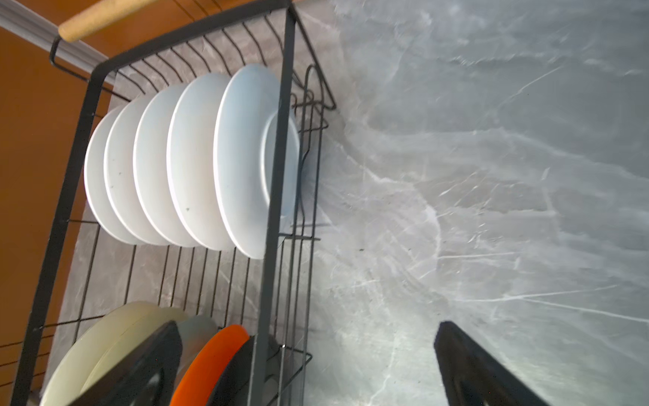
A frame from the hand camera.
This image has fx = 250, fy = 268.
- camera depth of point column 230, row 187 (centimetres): 19
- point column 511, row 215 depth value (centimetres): 25
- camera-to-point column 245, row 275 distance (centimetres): 36
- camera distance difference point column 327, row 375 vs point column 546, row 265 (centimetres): 6
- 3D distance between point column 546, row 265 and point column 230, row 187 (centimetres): 28
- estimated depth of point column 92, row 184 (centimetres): 25
